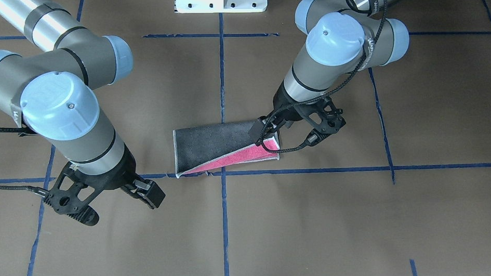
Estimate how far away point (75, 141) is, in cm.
44.1
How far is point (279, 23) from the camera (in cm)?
102.0
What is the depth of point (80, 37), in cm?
56.4
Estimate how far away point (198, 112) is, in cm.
89.8
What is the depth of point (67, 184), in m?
0.81
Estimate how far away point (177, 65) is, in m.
0.95
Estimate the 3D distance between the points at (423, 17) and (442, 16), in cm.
6.3
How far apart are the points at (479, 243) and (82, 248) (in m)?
0.86
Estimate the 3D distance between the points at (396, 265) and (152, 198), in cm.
53.1
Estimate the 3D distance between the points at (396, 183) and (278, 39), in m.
0.49
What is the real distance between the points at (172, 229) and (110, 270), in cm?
14.7
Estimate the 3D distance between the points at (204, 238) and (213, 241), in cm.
2.1
